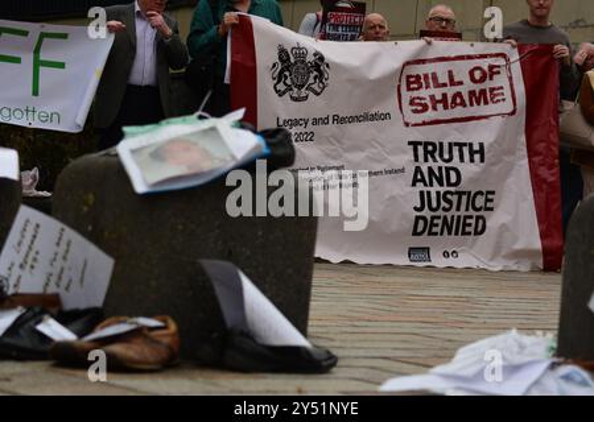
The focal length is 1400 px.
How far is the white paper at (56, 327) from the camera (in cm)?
481.2
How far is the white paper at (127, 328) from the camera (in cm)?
455.1
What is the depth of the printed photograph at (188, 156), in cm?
482.0
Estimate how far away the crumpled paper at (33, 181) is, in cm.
954.7
